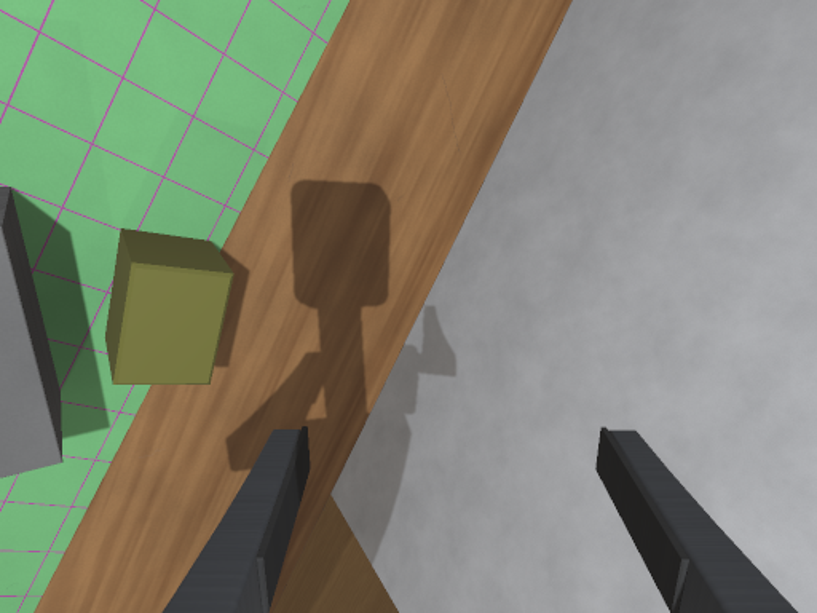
To line the tool tip up with the block located at (166, 308), do you move up or down in the image?
=> Up.
Robot self-check: advance 4 centimetres in gripper direction; still short of the block located at (166, 308)? Answer yes or no.
=> Yes.
Euclidean distance, fingertips → the spot at pixel (141, 262)? I need it in cm. A rough figure will do. Say it as you would aloud.
=> Twelve centimetres.
